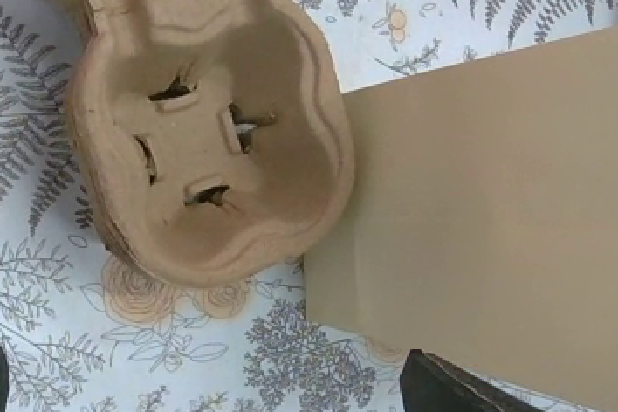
<question>Distance from the jaw tips to the tan paper bag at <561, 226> along the approach axis?
A. 2.5 cm
B. 6.5 cm
C. 4.0 cm</question>
<answer>B</answer>
<question>L/R offset to the tan paper bag from the tips?
A. right 10.7 cm
B. left 10.7 cm</question>
<answer>A</answer>
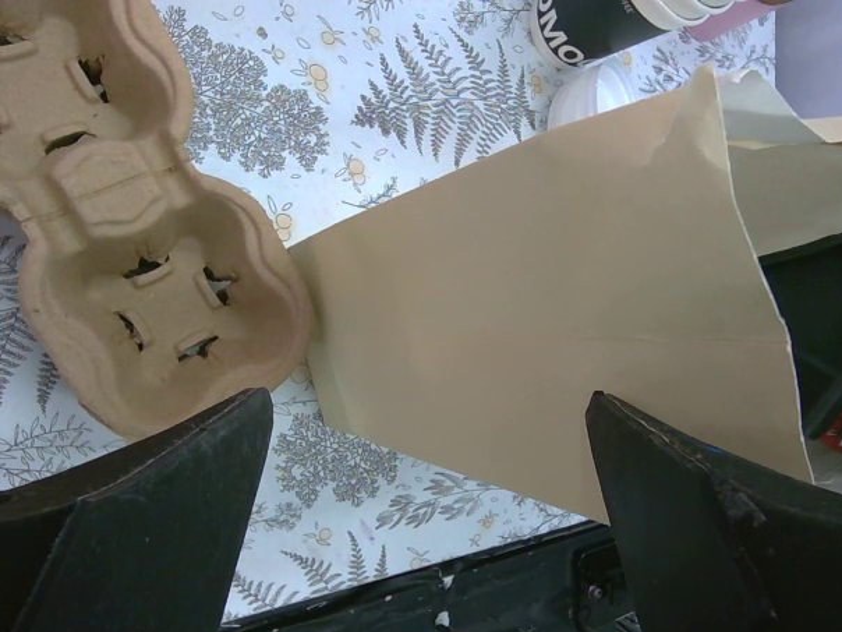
<question>Distance from the jaw tips to the tan paper bag at <577, 264> along the approach axis? Measure in centimeters.</question>
<answer>2.2 cm.</answer>
<question>L/R offset to the tan paper bag at <577, 264> from the tips?
A. left 3.8 cm
B. right 3.8 cm</question>
<answer>B</answer>
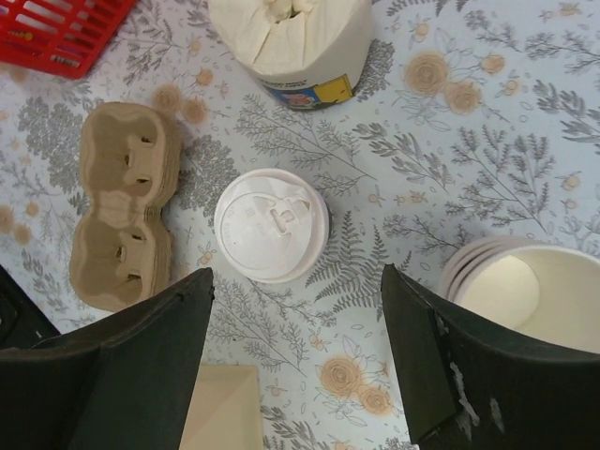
<question>Distance from the jaw tips to the white lid along the approach axis?
A. 5.7 cm
B. 3.2 cm
C. 17.9 cm
D. 10.1 cm</question>
<answer>D</answer>
<question>L/R offset to the white lid from the tips?
A. right 2.0 cm
B. left 2.0 cm</question>
<answer>B</answer>
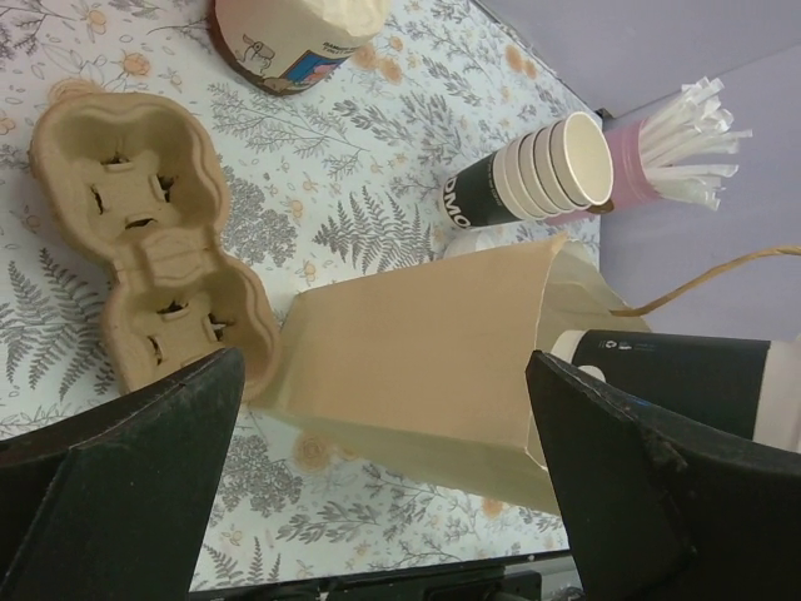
<question>Distance from the jaw tips to the twisted paper handle along the approach axis?
A. 9.4 cm
B. 5.5 cm</question>
<answer>A</answer>
<question>L/R offset to the tan paper bag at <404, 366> from the tips? Measure in centimeters.</question>
<answer>Right 0.9 cm.</answer>
